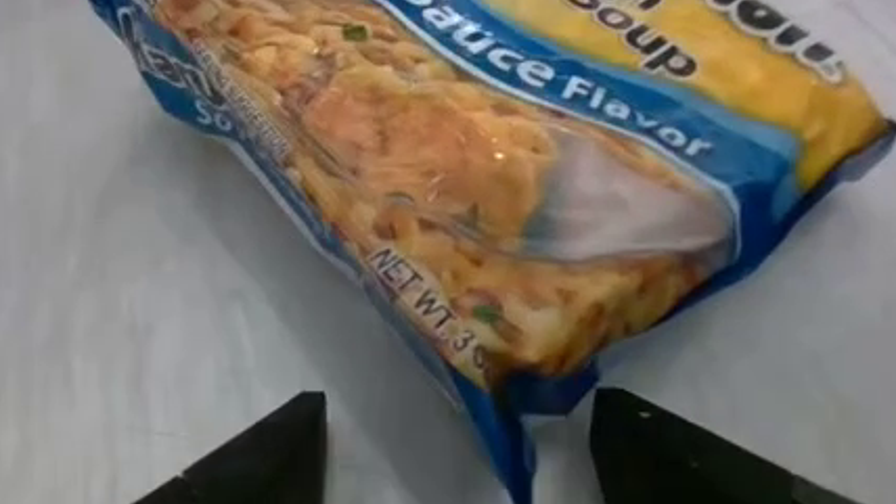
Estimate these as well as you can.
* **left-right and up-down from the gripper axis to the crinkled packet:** 12mm to the right / 45mm up.
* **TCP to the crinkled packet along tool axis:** 11mm.
